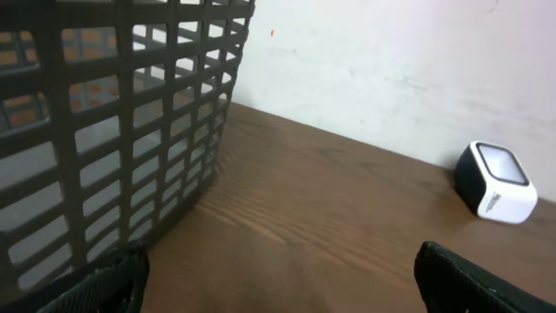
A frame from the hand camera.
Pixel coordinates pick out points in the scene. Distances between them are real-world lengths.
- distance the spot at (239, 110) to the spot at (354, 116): 0.249 meters.
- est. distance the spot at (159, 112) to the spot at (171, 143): 0.026 meters.
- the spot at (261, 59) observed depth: 0.598 meters.
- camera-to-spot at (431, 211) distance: 0.445 meters.
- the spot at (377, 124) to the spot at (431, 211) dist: 0.216 meters.
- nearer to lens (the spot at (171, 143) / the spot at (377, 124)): The spot at (171, 143).
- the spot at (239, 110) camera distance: 0.621 meters.
